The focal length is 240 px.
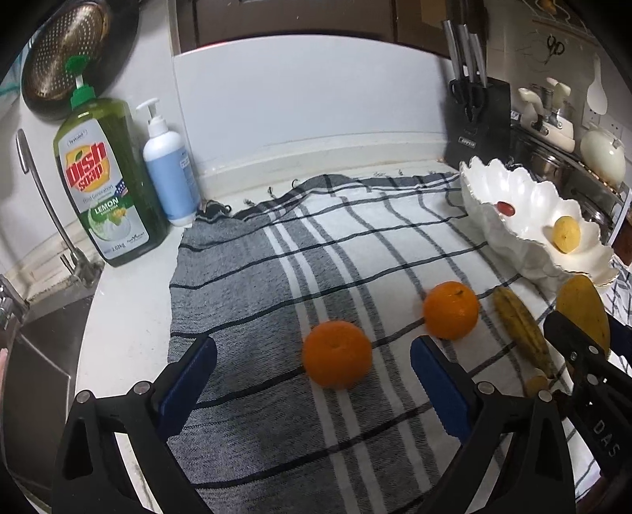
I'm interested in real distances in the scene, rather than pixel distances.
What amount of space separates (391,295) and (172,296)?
0.21 meters

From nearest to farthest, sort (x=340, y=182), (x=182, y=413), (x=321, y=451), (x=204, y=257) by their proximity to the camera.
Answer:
1. (x=182, y=413)
2. (x=321, y=451)
3. (x=204, y=257)
4. (x=340, y=182)

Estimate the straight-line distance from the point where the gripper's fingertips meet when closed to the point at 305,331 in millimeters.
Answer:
60

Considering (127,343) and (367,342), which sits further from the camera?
(127,343)

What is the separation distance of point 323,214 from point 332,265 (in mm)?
93

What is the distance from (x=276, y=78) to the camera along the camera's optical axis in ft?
0.92

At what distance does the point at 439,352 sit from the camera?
89 millimetres

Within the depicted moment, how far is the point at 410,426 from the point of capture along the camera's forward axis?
0.13 m

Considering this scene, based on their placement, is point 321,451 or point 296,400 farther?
point 296,400

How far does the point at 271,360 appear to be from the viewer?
0.17 meters

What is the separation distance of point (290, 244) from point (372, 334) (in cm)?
13.5

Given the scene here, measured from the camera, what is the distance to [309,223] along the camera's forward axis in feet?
0.97

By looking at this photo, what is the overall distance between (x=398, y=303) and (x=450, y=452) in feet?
0.44

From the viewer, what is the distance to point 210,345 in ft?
0.33

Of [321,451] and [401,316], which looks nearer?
[321,451]

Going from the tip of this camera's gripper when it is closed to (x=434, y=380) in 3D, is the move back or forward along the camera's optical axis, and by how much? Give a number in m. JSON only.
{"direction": "back", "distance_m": 0.049}

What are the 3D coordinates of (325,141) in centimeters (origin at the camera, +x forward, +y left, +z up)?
(38.1, -2.2, 22.0)

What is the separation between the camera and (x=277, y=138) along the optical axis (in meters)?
0.35

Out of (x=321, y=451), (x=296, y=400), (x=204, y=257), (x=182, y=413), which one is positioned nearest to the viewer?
(x=182, y=413)

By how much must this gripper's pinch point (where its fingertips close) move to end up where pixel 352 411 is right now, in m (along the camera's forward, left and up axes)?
(0.010, -0.027, -0.060)

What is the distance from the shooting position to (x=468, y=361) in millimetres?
155

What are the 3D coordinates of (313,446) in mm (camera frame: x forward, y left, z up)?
(124, 0, -113)

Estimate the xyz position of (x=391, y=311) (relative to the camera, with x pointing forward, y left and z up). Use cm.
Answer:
(19.7, -6.6, -3.7)

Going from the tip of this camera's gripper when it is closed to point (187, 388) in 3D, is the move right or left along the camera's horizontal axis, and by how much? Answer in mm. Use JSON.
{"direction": "left", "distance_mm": 47}

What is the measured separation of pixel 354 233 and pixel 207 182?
246 mm

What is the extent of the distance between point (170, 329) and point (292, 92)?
361 mm

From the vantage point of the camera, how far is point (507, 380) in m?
0.14
